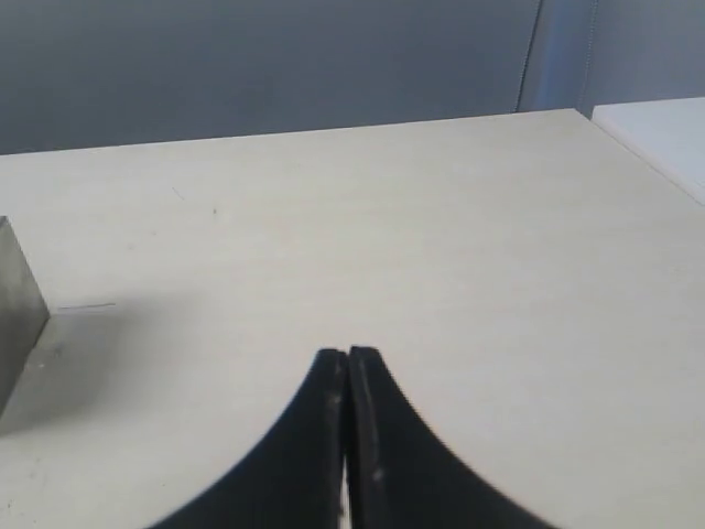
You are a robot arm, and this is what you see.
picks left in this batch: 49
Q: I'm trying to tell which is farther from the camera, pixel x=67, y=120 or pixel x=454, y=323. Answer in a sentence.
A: Pixel x=67, y=120 is the more distant one.
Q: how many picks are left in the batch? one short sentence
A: There are 49 picks left in the batch.
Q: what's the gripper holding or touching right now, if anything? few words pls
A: nothing, it's empty
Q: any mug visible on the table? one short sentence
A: No, there's no mug in view.
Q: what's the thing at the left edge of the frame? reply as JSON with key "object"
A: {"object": "grey metallic-looking block or box, partly out of view"}
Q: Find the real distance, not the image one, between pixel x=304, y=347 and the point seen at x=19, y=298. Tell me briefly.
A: Just about 0.188 m.
